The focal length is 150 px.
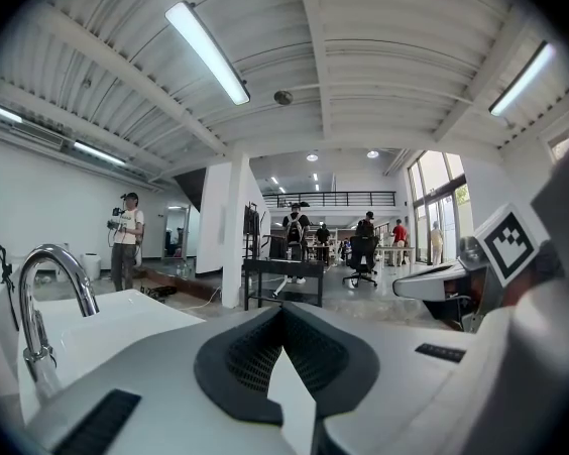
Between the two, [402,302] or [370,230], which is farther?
[370,230]

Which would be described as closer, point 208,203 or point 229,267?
point 229,267

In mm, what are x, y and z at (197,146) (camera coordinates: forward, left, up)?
(2369, 1580, 1492)

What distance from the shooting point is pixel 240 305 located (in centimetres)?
214.7

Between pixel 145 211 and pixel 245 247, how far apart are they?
2.955m

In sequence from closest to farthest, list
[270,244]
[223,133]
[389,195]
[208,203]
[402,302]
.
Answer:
[402,302] < [223,133] < [208,203] < [270,244] < [389,195]

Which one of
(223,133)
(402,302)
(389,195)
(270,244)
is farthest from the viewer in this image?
(389,195)

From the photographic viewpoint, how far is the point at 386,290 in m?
2.184

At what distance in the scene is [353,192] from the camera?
5.598 meters

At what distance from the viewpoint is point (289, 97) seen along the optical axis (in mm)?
1177

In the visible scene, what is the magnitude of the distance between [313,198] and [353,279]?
11.951ft

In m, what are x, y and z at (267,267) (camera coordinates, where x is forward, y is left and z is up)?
(1.731, 0.193, -0.472)

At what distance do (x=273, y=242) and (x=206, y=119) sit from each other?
3.487 metres

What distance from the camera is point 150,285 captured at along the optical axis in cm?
228.6

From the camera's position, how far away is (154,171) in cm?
283.0

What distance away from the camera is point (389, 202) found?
18.001ft

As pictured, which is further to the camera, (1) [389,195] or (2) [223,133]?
(1) [389,195]

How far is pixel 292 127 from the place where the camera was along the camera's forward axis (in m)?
2.014

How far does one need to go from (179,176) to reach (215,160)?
4.496 feet

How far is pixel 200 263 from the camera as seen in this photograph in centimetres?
253.3

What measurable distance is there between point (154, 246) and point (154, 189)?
5.267 feet

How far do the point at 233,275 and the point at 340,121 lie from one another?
2.684 m

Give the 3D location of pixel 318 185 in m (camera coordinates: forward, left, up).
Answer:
(5.587, -1.276, 1.601)
